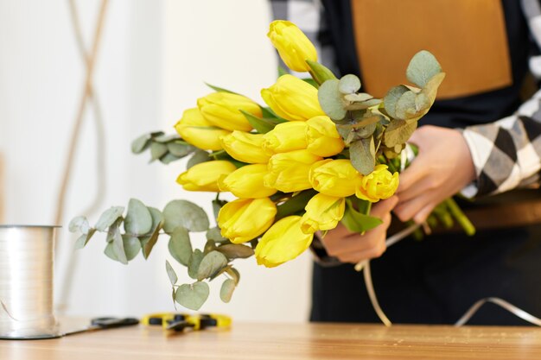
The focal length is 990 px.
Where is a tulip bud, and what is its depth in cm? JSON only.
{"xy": [228, 110], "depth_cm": 91.6}
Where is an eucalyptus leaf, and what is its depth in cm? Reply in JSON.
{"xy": [155, 232], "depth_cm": 91.9}
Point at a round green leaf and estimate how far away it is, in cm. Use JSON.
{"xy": [184, 217], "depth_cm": 94.4}
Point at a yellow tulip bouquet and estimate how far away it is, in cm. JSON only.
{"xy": [274, 169], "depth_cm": 81.0}
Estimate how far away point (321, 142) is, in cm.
80.2
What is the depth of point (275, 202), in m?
0.880
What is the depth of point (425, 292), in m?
1.430
